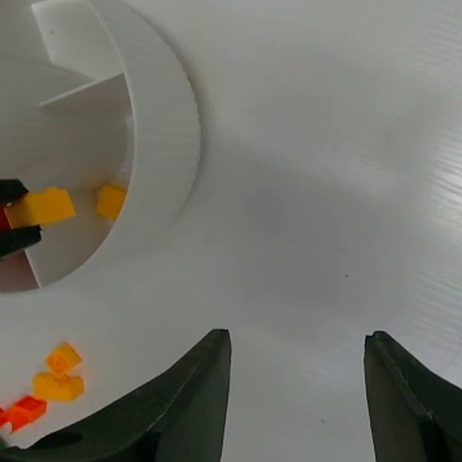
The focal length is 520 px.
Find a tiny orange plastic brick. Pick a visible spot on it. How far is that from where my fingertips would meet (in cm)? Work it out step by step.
Where the fingertips would meet: pixel (296, 340), depth ≈ 14.9 cm
Tiny orange plastic brick: pixel (47, 206), depth ≈ 17.6 cm
Ahead = object depth - fingertip depth = 17.6 - 14.9 = 2.7 cm
Right of the fingertips ≈ -8.6 cm
Down from the fingertips ≈ -4.2 cm
Straight-line distance = sqrt(ahead^2 + right^2 + down^2) = sqrt(2.7^2 + (-8.6)^2 + (-4.2)^2) = 9.9 cm
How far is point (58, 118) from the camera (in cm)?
22.2
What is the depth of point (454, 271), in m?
0.288
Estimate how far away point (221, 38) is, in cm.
28.5
